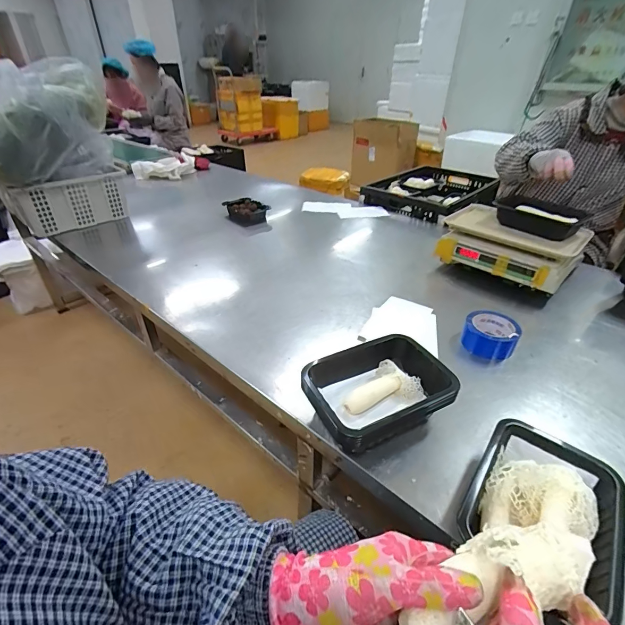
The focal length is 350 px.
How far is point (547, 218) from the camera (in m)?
0.958
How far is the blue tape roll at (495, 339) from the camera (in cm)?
75.3
